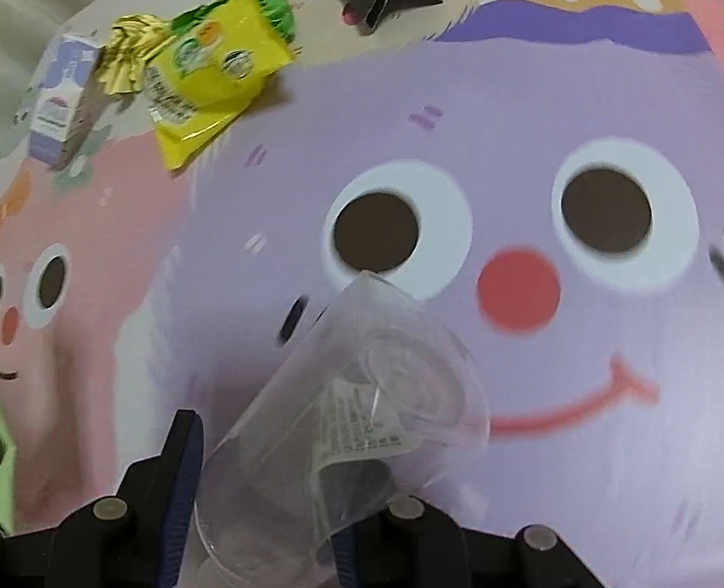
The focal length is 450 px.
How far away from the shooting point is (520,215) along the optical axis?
0.555 ft

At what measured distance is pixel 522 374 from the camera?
0.154 meters

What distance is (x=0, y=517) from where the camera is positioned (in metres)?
0.122

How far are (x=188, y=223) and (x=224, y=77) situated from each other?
0.267 feet

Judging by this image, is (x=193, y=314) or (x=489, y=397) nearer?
(x=489, y=397)

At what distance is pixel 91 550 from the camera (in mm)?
55

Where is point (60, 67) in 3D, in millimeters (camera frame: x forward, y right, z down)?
(250, -215, -177)

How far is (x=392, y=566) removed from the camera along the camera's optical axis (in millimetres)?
69

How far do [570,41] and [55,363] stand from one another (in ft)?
1.161

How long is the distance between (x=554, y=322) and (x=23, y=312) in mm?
346

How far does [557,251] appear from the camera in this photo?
161 millimetres

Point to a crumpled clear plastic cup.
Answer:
(345, 413)

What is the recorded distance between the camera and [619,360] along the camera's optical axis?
143mm

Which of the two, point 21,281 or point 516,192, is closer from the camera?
point 516,192

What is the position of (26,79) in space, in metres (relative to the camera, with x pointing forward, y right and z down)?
(0.464, -0.465, -0.326)

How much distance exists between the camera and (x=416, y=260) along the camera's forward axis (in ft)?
0.586

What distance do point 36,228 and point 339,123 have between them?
0.888ft

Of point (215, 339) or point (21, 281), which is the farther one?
point (21, 281)
